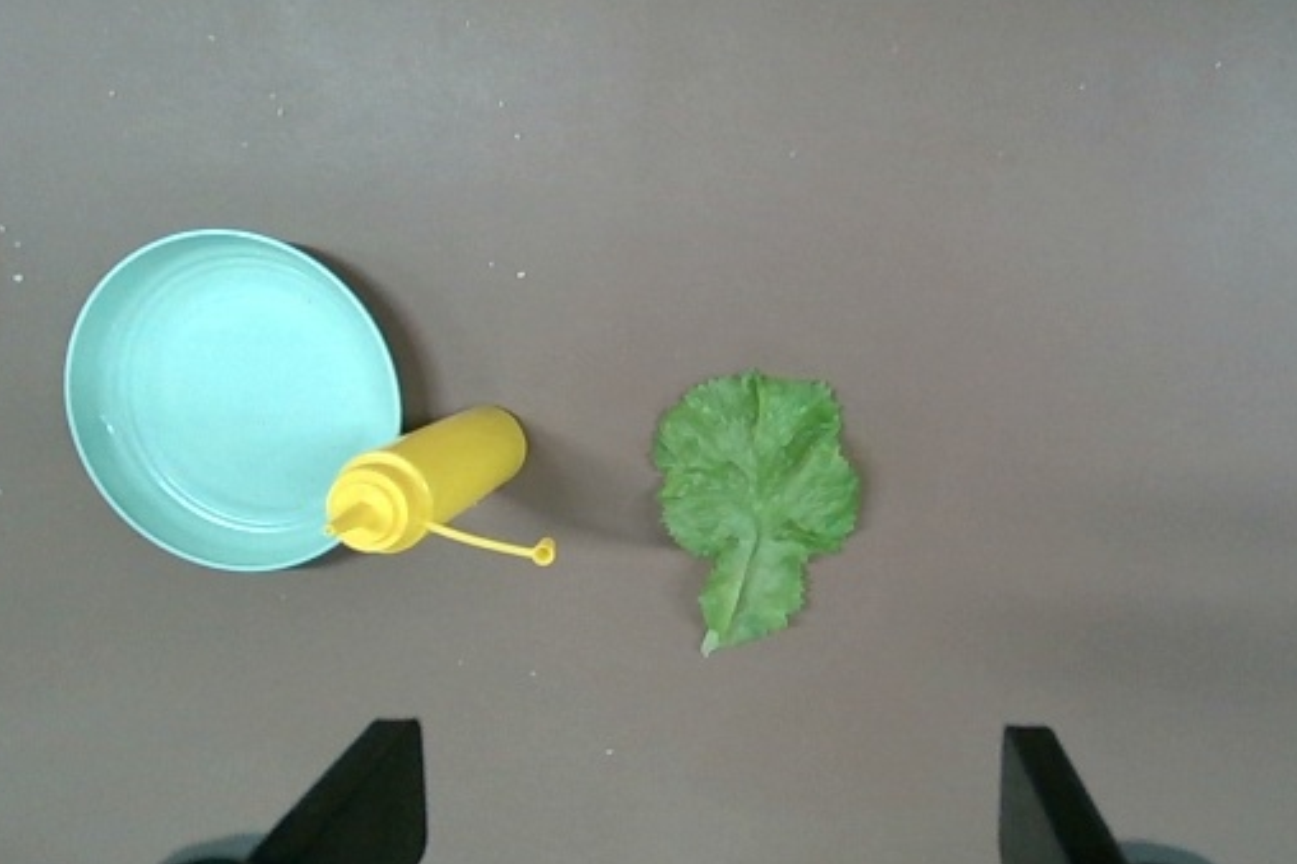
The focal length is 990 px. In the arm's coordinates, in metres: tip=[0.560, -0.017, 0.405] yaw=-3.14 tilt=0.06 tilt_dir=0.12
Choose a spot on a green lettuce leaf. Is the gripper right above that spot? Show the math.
Green lettuce leaf: at (760, 485)
Where the gripper would land: (805, 407)
Gap right in the picture ≈ -0.026 m
Gap up in the picture ≈ -0.044 m
Picture right, in the arm's axes = (cos(yaw), sin(yaw)) = (cos(-3.14), sin(-3.14)) = (-1.000, -0.002)
Picture up, in the arm's axes = (-sin(yaw), cos(yaw)) = (0.002, -1.000)
Move = gap right * picture right + gap up * picture up = -0.026 * (-1.000, -0.002) + (-0.044) * (0.002, -1.000) = (0.026, 0.044) m
New position = tip + move = (0.560, -0.017) + (0.026, 0.044) = (0.586, 0.027) m
Distance to move = sqrt(0.026^2 + 0.044^2) = 0.051 m
Lined up (within 0.02 m)? 0.051 >= 0.02, so no
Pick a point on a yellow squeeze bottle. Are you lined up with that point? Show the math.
Yellow squeeze bottle: at (398, 498)
Where the gripper would land: (805, 407)
Gap right in the picture ≈ -0.175 m
Gap up in the picture ≈ -0.019 m
Picture right, in the arm's axes = (cos(yaw), sin(yaw)) = (cos(-3.14), sin(-3.14)) = (-1.000, -0.002)
Picture up, in the arm's axes = (-sin(yaw), cos(yaw)) = (0.002, -1.000)
Move = gap right * picture right + gap up * picture up = -0.175 * (-1.000, -0.002) + (-0.019) * (0.002, -1.000) = (0.175, 0.019) m
New position = tip + move = (0.560, -0.017) + (0.175, 0.019) = (0.735, 0.002) m
Distance to move = sqrt(0.175^2 + 0.019^2) = 0.176 m
Lined up (within 0.02 m)? 0.176 >= 0.02, so no
